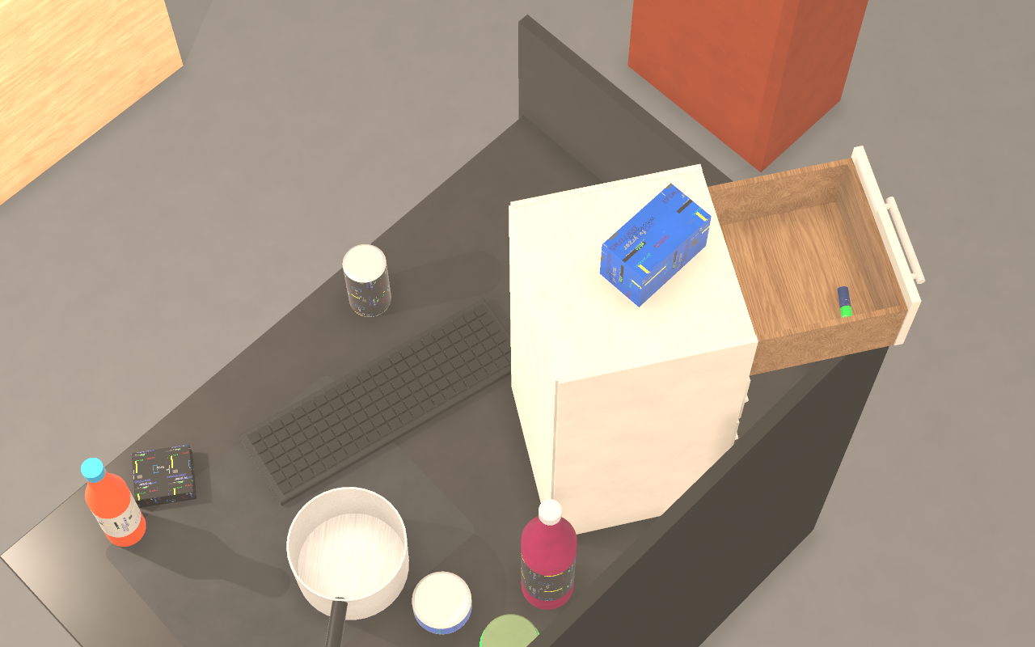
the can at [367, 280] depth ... 2.7 metres
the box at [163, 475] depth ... 2.6 metres
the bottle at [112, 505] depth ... 2.5 metres
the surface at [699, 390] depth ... 2.3 metres
